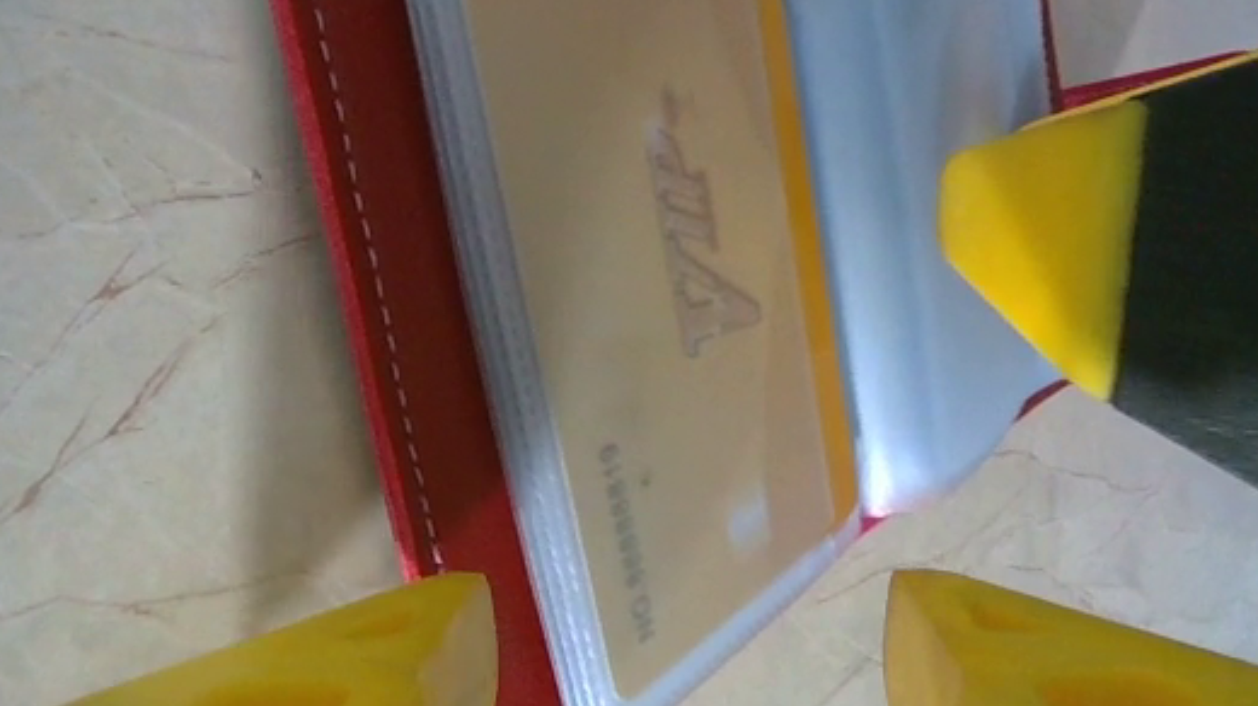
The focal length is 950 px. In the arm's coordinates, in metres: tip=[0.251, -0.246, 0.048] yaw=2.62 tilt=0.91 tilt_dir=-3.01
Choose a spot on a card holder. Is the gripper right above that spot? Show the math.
Card holder: pixel (332, 165)
Spot straight below the gripper: (577, 588)
Offset right in the image ≈ -0.025 m
Offset up in the image ≈ 0.044 m
Image right, in the arm's axes = (cos(yaw), sin(yaw)) = (cos(2.62), sin(2.62)) = (-0.867, 0.498)
Image up, in the arm's axes = (-sin(yaw), cos(yaw)) = (-0.498, -0.867)
Move = offset right × image right + offset up × image up = -0.025 × (-0.867, 0.498) + 0.044 × (-0.498, -0.867) = (0.000, -0.051) m
New position = tip + move = (0.251, -0.246) + (0.000, -0.051) = (0.251, -0.297) m
Distance to move = √(0.000² + (-0.051)²) = 0.051 m
Lined up (within 0.02 m)? 0.051 ≥ 0.02, so no
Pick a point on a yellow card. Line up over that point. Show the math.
Yellow card: pixel (622, 262)
Spot straight below the gripper: (577, 588)
Offset right in the image ≈ 0.006 m
Offset up in the image ≈ 0.036 m
Image right, in the arm's axes = (cos(yaw), sin(yaw)) = (cos(2.62), sin(2.62)) = (-0.867, 0.498)
Image up, in the arm's axes = (-sin(yaw), cos(yaw)) = (-0.498, -0.867)
Move = offset right × image right + offset up × image up = 0.006 × (-0.867, 0.498) + 0.036 × (-0.498, -0.867) = (-0.023, -0.028) m
New position = tip + move = (0.251, -0.246) + (-0.023, -0.028) = (0.228, -0.274) m
Distance to move = √((-0.023)² + (-0.028)²) = 0.036 m
Lined up before the move (within 0.02 m)? 0.036 ≥ 0.02, so no
